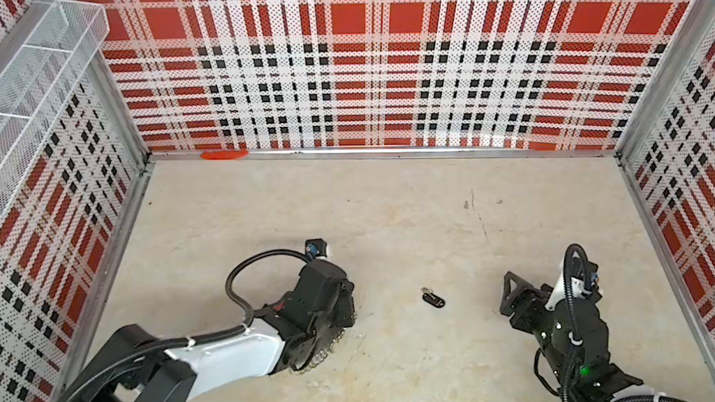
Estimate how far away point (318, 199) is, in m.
1.161
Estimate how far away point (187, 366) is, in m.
0.495
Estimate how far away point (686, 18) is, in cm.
100.5
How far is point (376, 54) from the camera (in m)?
1.094
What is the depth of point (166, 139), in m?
1.267
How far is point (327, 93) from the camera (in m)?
1.180
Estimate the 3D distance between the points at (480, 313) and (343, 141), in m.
0.557
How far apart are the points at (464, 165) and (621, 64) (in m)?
0.396
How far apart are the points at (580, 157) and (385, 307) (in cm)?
66.1
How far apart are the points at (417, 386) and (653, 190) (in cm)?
73.5
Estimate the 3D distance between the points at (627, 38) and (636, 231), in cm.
40.3
